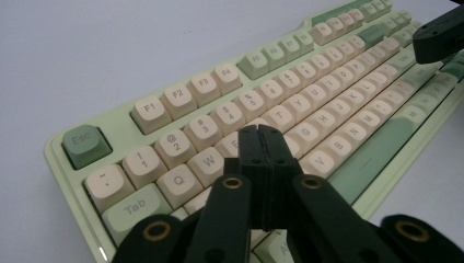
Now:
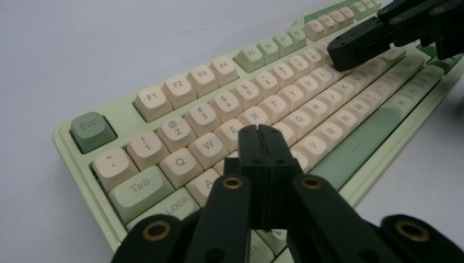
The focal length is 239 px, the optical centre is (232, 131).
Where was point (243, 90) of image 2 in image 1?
[247, 100]
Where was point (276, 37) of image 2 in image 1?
[282, 42]
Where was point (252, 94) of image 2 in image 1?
[256, 105]
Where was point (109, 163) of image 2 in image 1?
[103, 182]
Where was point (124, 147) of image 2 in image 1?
[119, 163]
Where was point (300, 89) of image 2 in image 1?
[306, 98]
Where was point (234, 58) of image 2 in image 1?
[238, 64]
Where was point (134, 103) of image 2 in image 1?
[130, 113]
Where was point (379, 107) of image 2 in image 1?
[388, 119]
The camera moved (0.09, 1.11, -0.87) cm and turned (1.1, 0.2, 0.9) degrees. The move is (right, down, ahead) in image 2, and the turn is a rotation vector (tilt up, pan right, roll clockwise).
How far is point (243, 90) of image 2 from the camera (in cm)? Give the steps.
Match in image 1: (247, 100)
Lens distortion: small
Without the rotation = (247, 100) rotated by (-1.1, -0.2, -0.9) degrees = (246, 104)
Shift in y = 104 − 90 = 14 px
Pixels from centre = 104 − 131 = -27 px
Depth = (focal length × move down − pixels from centre × move ahead) ÷ shift = (239 × 1.11 − (-27) × (-0.87)) ÷ 14 = (265.29 − 23.49) ÷ 14 = 241.8 ÷ 14 = 17.3 cm
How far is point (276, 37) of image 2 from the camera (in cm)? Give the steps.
Match in image 1: (282, 42)
Lens distortion: small
Without the rotation = (282, 42) rotated by (-1.1, -0.2, -0.9) degrees = (279, 46)
Shift in y = 46 − 37 = 9 px, too small to triangulate
Depth by eye ≈ 20.3 cm
